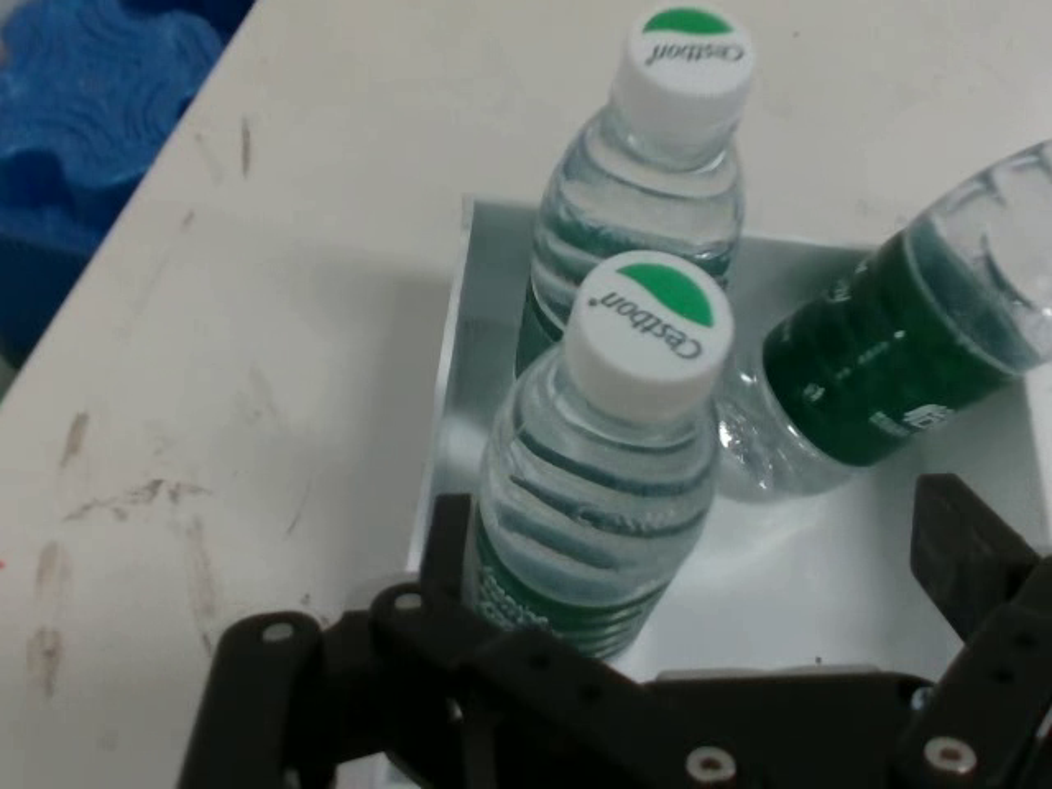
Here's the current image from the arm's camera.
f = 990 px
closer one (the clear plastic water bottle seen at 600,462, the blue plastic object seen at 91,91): clear plastic water bottle
